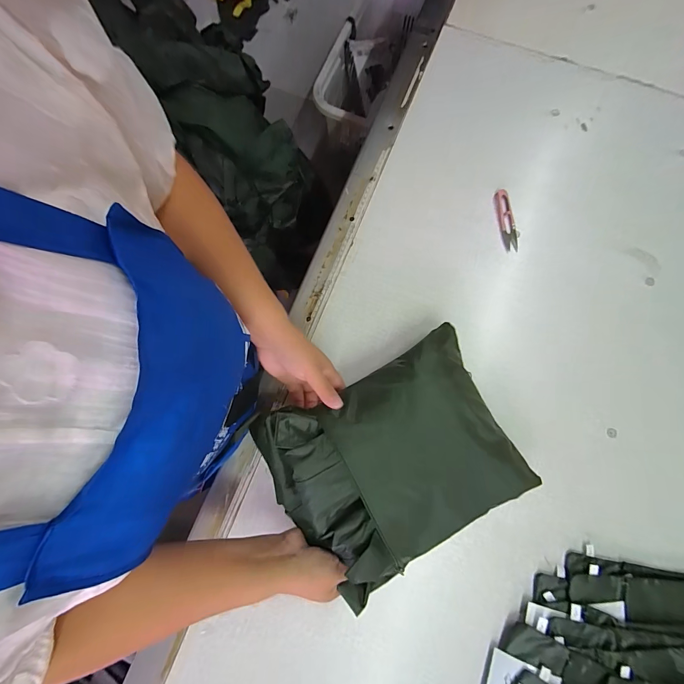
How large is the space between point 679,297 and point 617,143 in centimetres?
28.9

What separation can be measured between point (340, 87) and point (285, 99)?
52.1 cm

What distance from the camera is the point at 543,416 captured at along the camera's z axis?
0.493 m

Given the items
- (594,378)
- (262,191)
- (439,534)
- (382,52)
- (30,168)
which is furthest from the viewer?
(382,52)

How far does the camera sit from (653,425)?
484mm

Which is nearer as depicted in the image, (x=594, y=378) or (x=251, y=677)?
(x=251, y=677)

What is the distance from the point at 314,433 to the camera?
0.391 meters

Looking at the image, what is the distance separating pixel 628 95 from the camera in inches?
23.81

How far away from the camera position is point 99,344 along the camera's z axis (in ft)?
0.550

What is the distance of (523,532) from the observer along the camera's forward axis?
0.453 meters

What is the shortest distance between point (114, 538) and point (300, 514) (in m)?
0.238

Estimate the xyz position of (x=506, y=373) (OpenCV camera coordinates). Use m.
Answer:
(0.253, 0.049, 0.509)

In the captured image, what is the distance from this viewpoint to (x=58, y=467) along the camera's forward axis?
16.5 cm

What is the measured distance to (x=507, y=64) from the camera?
60.7cm

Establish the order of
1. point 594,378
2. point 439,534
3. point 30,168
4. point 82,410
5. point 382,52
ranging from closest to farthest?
point 30,168, point 82,410, point 439,534, point 594,378, point 382,52

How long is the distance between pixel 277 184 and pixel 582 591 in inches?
39.65

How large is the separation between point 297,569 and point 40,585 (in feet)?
0.843

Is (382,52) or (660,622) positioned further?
(382,52)

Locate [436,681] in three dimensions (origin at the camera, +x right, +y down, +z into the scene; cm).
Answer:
(12.0, 43.2, 42.1)

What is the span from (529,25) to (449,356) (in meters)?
0.699

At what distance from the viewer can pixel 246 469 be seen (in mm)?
474

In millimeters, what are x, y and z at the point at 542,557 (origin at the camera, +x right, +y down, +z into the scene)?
(271, 292, 447)

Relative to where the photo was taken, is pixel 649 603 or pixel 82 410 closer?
pixel 82 410
